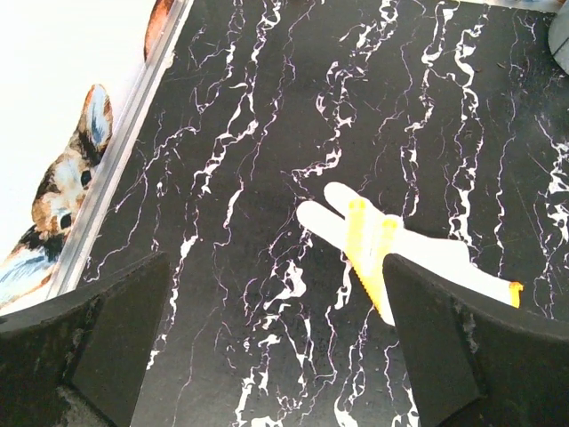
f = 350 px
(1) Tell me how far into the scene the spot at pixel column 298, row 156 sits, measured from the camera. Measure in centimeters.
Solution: 41.1 cm
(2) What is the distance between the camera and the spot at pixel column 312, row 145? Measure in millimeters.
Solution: 414 mm
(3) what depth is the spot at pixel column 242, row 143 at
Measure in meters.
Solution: 0.423 m
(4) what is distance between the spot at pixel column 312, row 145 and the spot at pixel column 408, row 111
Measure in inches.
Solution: 4.8 in
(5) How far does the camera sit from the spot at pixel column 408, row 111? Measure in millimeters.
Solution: 416 mm
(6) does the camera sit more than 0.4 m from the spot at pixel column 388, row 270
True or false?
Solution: False
